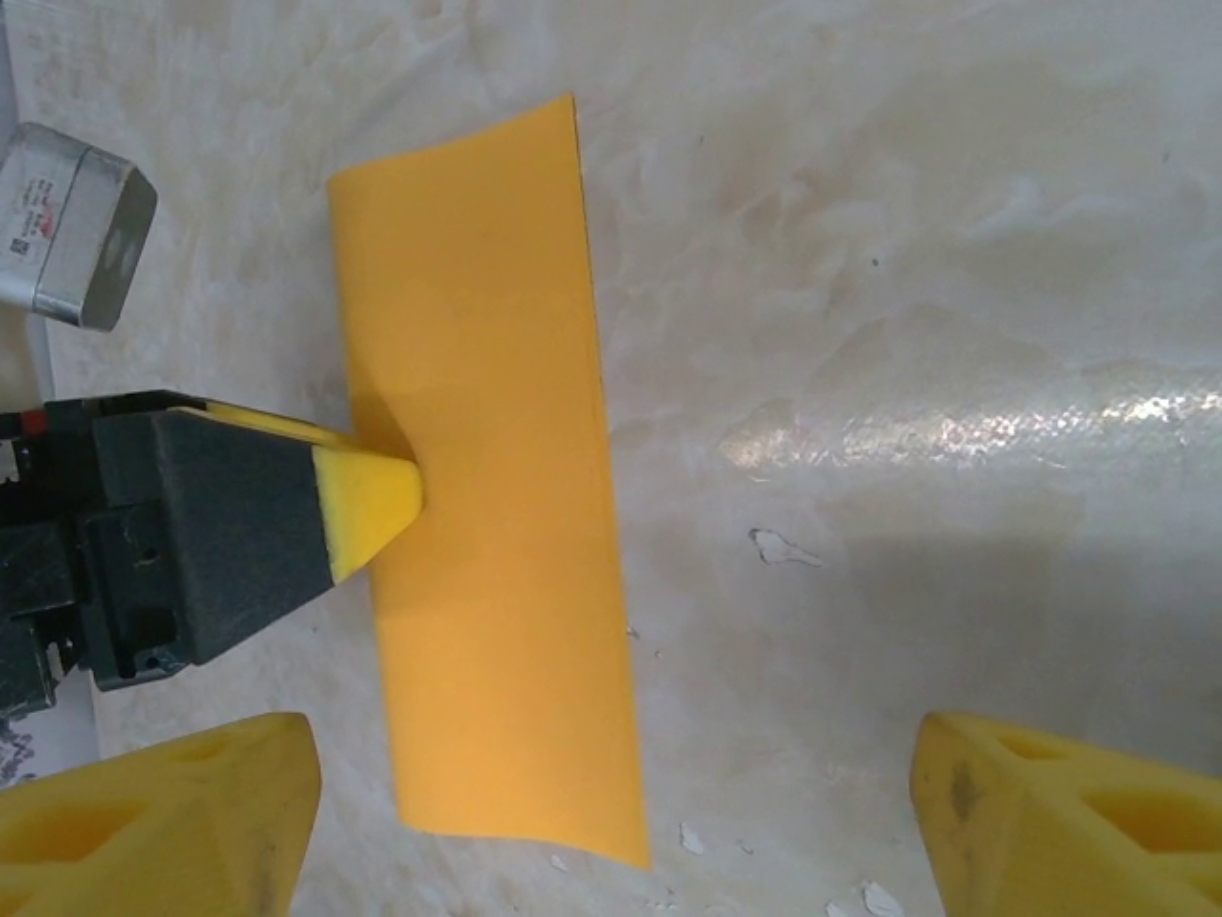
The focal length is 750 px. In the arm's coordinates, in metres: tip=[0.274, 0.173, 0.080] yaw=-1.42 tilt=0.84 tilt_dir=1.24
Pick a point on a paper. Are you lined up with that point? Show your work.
Paper: pixel (461, 237)
Going straight down, the gripper lands at: (873, 624)
Offset right in the picture ≈ -0.120 m
Offset up in the picture ≈ 0.088 m
Picture right, in the arm's axes = (cos(yaw), sin(yaw)) = (cos(-1.42), sin(-1.42)) = (0.150, -0.989)
Picture up, in the arm's axes = (-sin(yaw), cos(yaw)) = (0.989, 0.150)
Move = offset right × picture right + offset up × picture up = -0.120 × (0.150, -0.989) + 0.088 × (0.989, 0.150) = (0.069, 0.132) m
Goal = tip + move = (0.274, 0.173) + (0.069, 0.132) = (0.343, 0.305) m
Length of the move = √(0.069² + 0.132²) = 0.149 m
Lined up (within 0.02 m)? 0.149 ≥ 0.02, so no
